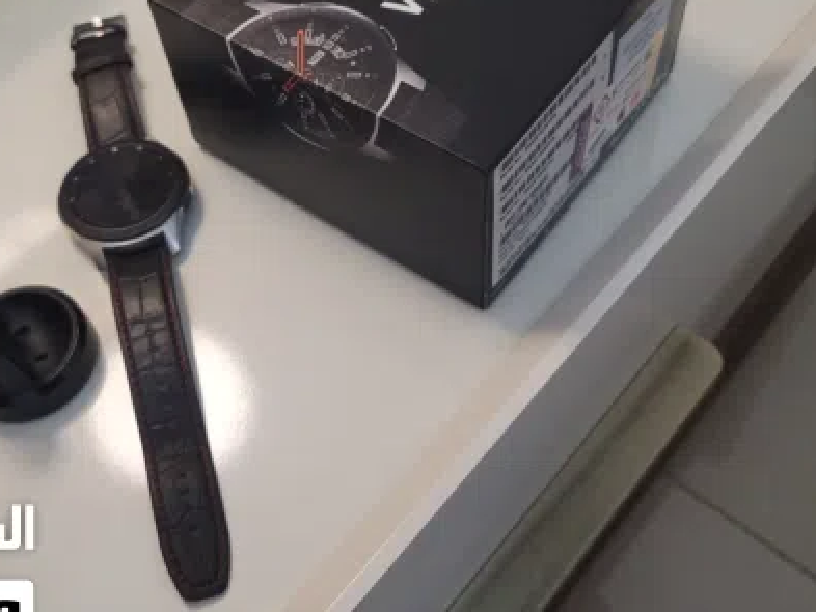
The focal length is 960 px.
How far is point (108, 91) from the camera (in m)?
0.367
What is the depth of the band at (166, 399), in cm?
28.8
